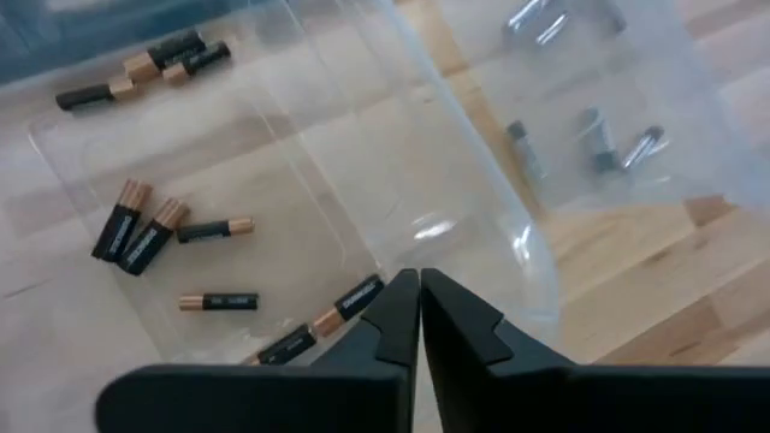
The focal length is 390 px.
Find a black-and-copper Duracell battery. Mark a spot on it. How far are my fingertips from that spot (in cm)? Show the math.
Where the fingertips would meet: at (423, 288), depth ≈ 11.0 cm
Black-and-copper Duracell battery: at (142, 250), depth ≈ 22.9 cm
Ahead = object depth - fingertip depth = 22.9 - 11.0 = 11.9 cm
Right of the fingertips ≈ -15.5 cm
Down from the fingertips ≈ -0.1 cm
Distance = √(ahead² + right² + down²) = √(11.9² + (-15.5)² + (-0.1)²) = 19.5 cm
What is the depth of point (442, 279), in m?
0.097
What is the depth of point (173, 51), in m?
0.251
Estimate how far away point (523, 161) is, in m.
0.280
